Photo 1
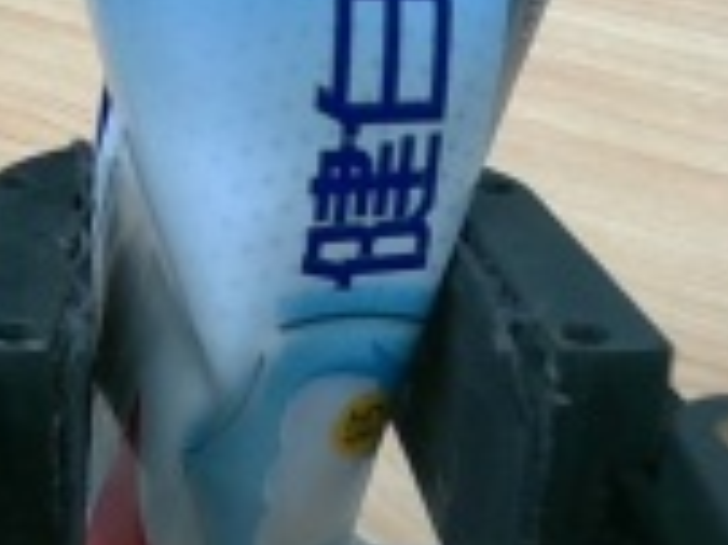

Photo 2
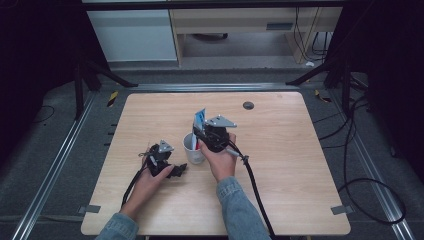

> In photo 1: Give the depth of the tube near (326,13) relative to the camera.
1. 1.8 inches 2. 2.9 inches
2
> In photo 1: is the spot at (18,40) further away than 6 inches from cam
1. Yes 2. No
1
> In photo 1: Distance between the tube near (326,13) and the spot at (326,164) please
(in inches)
0.4 inches
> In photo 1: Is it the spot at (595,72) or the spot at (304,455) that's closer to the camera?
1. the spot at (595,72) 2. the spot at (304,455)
2
